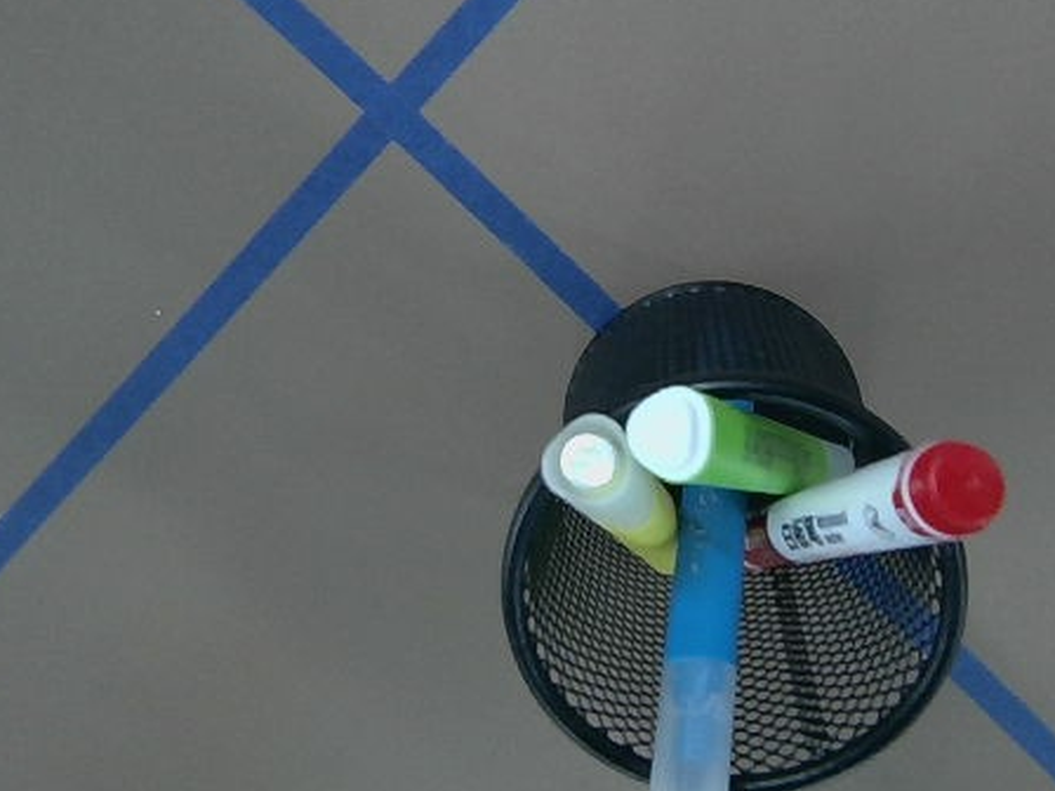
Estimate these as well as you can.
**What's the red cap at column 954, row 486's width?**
About 1.3 cm.

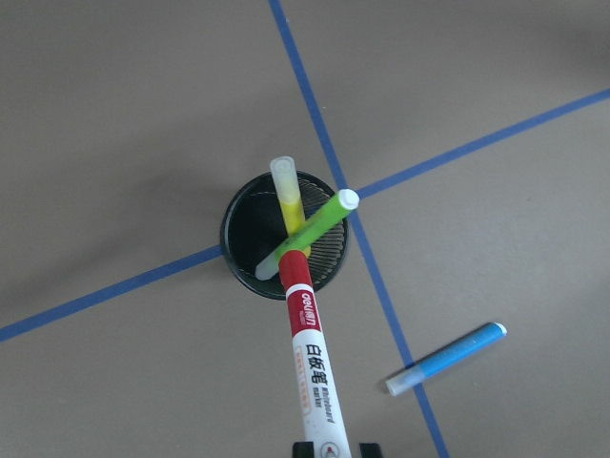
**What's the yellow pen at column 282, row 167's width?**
About 1.6 cm.

